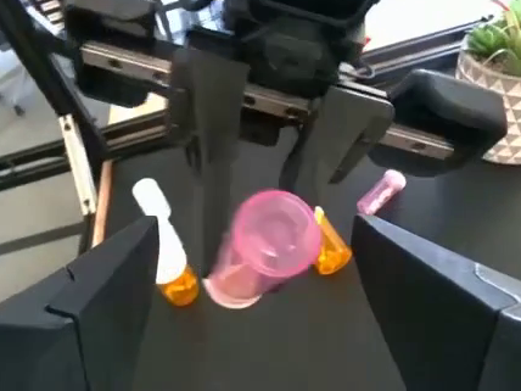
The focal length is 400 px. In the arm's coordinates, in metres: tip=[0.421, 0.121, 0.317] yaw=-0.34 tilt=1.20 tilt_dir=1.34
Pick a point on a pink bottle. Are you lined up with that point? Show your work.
Pink bottle: at (269, 250)
Where the gripper would land, going straight down: (265, 238)
Gap right in the image ≈ 0.001 m
Gap up in the image ≈ -0.010 m
Image right, in the arm's axes = (cos(yaw), sin(yaw)) = (cos(-0.34), sin(-0.34)) = (0.943, -0.333)
Image up, in the arm's axes = (-sin(yaw), cos(yaw)) = (0.333, 0.943)
Move = gap right * image right + gap up * image up = 0.001 * (0.943, -0.333) + (-0.010) * (0.333, 0.943) = (-0.002, -0.010) m
New position = tip + move = (0.421, 0.121) + (-0.002, -0.010) = (0.419, 0.111) m
Length of the move = sqrt((-0.002)^2 + (-0.010)^2) = 0.010 m
Lined up (within 0.02 m)? 0.010 < 0.02, so yes
